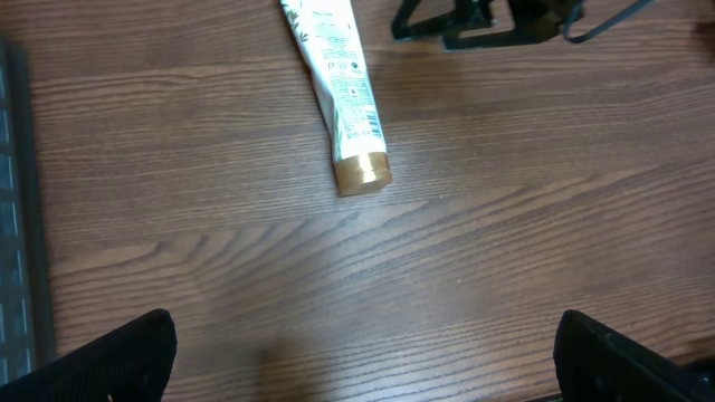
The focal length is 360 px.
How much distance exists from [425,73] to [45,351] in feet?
1.381

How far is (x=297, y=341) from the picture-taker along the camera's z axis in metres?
0.332

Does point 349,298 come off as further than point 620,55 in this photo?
No

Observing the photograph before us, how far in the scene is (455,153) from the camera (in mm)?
364

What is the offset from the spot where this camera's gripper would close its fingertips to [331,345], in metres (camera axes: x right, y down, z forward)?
(-0.025, 0.099, 0.240)

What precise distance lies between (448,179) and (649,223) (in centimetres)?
22.4

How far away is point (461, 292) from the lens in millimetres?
352

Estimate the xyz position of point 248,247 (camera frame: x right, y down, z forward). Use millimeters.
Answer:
(-102, 42, 335)

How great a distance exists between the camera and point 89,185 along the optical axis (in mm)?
324

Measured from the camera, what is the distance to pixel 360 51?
336 millimetres

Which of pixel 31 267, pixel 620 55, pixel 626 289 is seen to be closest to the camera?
pixel 31 267

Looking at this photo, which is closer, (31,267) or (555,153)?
(31,267)

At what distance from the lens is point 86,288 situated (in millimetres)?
317

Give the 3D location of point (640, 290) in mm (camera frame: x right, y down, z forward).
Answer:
(292, 92, 372)

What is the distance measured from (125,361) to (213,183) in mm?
278

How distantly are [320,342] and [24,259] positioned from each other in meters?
0.250

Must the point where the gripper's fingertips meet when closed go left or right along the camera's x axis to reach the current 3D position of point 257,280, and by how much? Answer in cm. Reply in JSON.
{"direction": "left", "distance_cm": 9.2}

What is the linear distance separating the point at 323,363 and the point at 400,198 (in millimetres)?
170

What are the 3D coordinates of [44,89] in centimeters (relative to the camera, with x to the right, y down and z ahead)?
(-28.8, -10.2, 32.8)

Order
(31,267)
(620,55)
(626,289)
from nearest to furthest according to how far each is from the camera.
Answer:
(31,267) < (626,289) < (620,55)

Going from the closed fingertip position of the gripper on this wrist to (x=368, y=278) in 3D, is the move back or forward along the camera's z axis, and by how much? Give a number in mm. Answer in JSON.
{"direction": "forward", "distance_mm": 249}

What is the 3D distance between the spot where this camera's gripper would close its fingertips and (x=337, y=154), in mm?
227

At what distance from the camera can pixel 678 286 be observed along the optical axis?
1.235ft

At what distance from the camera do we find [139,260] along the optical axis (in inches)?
12.74

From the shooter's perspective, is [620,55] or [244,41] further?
[620,55]

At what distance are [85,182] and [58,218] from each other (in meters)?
0.038

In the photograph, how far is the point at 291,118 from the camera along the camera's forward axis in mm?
349
